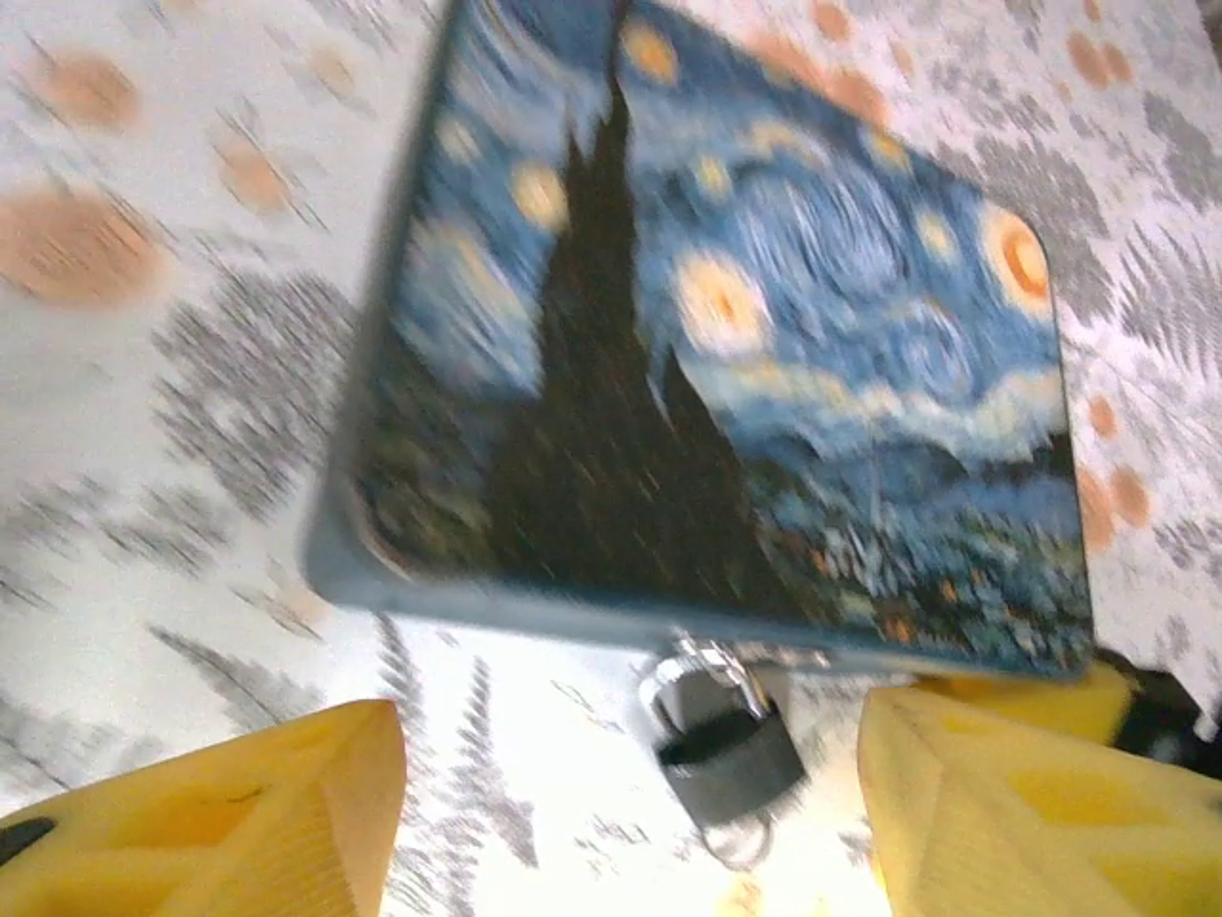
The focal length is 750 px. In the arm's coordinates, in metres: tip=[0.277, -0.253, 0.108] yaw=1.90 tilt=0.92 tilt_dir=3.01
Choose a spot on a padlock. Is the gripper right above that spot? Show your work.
Padlock: at (724, 755)
Where the gripper would land: (428, 729)
Offset right in the image ≈ 0.065 m
Offset up in the image ≈ -0.006 m
Image right, in the arm's axes = (cos(yaw), sin(yaw)) = (cos(1.90), sin(1.90)) = (-0.323, 0.946)
Image up, in the arm's axes = (-sin(yaw), cos(yaw)) = (-0.946, -0.323)
Move = offset right × image right + offset up × image up = 0.065 × (-0.323, 0.946) + (-0.006) × (-0.946, -0.323) = (-0.015, 0.063) m
Goal = tip + move = (0.277, -0.253) + (-0.015, 0.063) = (0.262, -0.190) m
Length of the move = √((-0.015)² + 0.063²) = 0.065 m
Lined up (within 0.02 m)? 0.065 ≥ 0.02, so no
